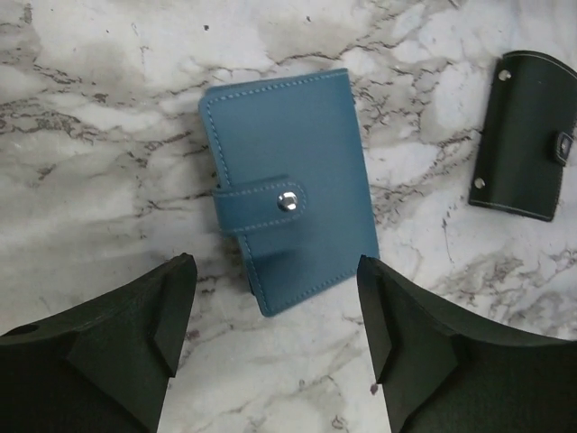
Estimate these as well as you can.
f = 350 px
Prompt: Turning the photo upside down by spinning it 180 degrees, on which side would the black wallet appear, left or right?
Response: left

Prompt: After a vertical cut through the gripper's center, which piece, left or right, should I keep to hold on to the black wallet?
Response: right

